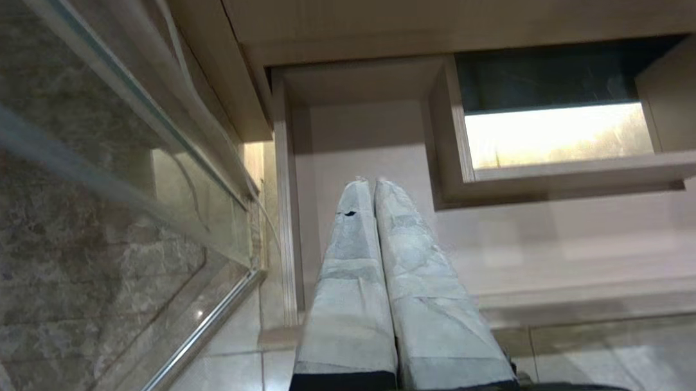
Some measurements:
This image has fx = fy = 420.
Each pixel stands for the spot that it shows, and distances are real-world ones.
[request] distance from the spot at (10,171) to the spot at (427,173)? Round it.
[reply] about 94 cm
[request] Estimate the real-world distance between the spot at (582,102) and the spot at (162,132). Round it.
[reply] about 75 cm
[request] Estimate how far from the lens the spot at (6,309) is. Round it.
[reply] about 85 cm
[request] What's the 3D distance the spot at (6,309) to the spot at (46,147)? Round it.
[reply] about 82 cm
[request] Need the farther of the spot at (241,165) and the spot at (10,171) from the camera.
[reply] the spot at (10,171)
[request] Order the spot at (46,147) and the spot at (582,102) by distance to the camera: which is closest?
[reply] the spot at (46,147)
